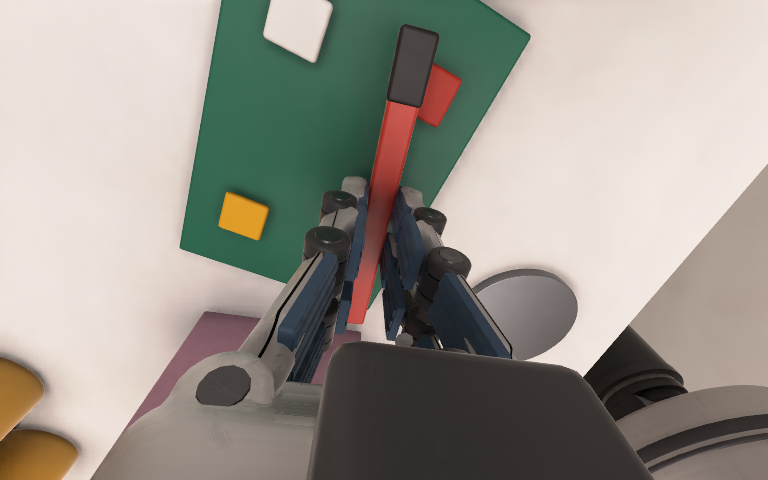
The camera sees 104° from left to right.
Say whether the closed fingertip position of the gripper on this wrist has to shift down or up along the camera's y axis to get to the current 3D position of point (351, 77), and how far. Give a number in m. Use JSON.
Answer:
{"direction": "up", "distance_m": 0.084}

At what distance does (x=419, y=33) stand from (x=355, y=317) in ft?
0.496

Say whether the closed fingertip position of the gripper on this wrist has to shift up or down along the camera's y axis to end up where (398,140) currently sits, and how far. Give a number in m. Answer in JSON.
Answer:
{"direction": "up", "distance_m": 0.045}

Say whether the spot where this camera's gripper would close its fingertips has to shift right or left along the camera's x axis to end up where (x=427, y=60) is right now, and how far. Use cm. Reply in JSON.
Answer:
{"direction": "right", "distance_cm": 2.2}

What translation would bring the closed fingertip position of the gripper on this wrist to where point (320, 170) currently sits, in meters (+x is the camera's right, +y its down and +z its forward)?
(-0.033, -0.041, 0.028)

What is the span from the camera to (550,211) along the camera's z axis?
8.28 inches

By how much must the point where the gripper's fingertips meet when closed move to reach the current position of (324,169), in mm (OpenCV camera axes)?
(-31, -42, 28)

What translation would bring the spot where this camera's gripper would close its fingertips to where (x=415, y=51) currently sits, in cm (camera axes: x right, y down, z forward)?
(1.7, -7.4, -3.2)

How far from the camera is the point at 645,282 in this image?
24.6 centimetres

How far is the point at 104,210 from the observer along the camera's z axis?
0.198 m

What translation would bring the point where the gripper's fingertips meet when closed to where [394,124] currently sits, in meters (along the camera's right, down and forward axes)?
(0.009, -0.051, -0.018)

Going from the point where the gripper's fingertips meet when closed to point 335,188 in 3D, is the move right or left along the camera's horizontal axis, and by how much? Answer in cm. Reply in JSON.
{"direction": "left", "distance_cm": 2.5}

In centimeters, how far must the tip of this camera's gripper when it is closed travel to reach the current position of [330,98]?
7.9

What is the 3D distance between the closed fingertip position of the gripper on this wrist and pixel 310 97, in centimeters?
8.3

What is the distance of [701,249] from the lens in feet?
3.521

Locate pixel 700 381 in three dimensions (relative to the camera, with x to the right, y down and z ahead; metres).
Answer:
(1.068, 0.477, 1.010)

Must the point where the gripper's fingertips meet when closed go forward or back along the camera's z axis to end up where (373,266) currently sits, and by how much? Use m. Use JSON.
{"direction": "forward", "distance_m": 0.020}

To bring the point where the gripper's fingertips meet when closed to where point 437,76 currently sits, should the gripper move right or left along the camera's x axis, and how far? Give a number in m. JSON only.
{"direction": "right", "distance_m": 0.031}
